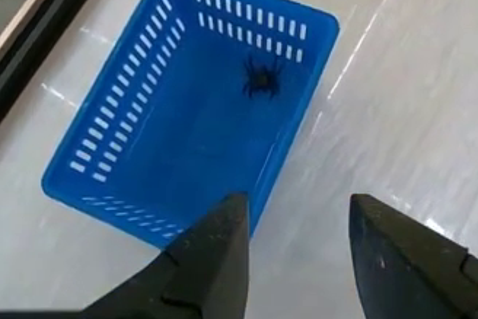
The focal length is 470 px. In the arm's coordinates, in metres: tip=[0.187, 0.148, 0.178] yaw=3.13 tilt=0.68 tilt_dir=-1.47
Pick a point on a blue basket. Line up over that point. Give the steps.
Blue basket: pixel (137, 149)
Where the gripper would land: (302, 261)
Error right in the picture ~ -0.104 m
Error up in the picture ~ 0.070 m
Picture right, in the arm's axes = (cos(yaw), sin(yaw)) = (cos(3.13), sin(3.13)) = (-1.000, 0.012)
Picture up, in the arm's axes = (-sin(yaw), cos(yaw)) = (-0.012, -1.000)
Move = error right * picture right + error up * picture up = -0.104 * (-1.000, 0.012) + 0.070 * (-0.012, -1.000) = (0.103, -0.071) m
Goal = tip + move = (0.187, 0.148) + (0.103, -0.071) = (0.290, 0.077) m
Length of the move = sqrt(0.103**2 + (-0.071)**2) = 0.125 m
Lined up before the move (within 0.02 m)? 0.125 >= 0.02, so no
